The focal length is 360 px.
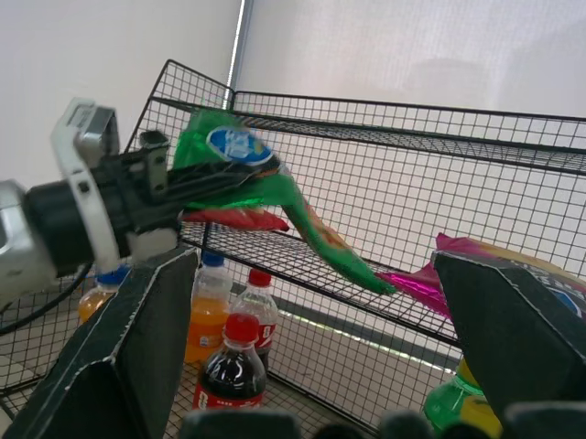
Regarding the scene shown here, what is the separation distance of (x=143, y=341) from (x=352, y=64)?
31.02 inches

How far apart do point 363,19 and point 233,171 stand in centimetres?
68.0

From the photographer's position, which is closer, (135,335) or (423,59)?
(135,335)

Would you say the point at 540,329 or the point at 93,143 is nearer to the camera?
the point at 540,329

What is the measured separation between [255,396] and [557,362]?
28.5 cm

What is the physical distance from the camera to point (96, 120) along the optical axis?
0.663ft

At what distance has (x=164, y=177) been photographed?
19.8cm

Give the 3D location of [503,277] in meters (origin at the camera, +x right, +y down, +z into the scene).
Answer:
(0.044, 0.012, 0.074)

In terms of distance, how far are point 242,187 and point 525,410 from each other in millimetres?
189

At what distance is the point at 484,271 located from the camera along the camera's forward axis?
80 mm

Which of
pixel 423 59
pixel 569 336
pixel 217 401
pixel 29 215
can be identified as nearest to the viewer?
pixel 569 336

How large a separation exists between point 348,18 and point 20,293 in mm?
781

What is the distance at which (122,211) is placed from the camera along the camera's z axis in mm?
193

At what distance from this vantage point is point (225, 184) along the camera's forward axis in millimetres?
215

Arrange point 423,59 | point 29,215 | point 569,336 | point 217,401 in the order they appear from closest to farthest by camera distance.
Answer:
point 569,336
point 29,215
point 217,401
point 423,59

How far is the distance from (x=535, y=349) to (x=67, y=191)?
0.20 m

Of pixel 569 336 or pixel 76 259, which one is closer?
pixel 569 336

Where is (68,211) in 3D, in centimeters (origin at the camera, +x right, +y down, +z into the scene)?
(-11.1, -0.5, 18.2)

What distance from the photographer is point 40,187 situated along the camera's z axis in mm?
186

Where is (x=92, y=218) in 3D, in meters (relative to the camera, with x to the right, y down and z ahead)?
(-0.100, -0.002, 0.184)

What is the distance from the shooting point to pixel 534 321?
6.6 cm

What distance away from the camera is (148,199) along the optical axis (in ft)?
0.65

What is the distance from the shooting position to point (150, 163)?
7.44 inches
